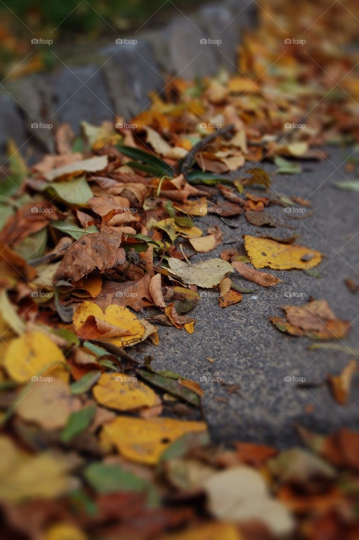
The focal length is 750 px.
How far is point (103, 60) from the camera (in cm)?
90.3
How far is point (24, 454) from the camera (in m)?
0.531
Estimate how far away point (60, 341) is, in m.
0.601
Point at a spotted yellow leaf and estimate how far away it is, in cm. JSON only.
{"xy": [279, 254], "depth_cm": 69.2}
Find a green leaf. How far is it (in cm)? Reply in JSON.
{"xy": [119, 481], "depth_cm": 51.9}
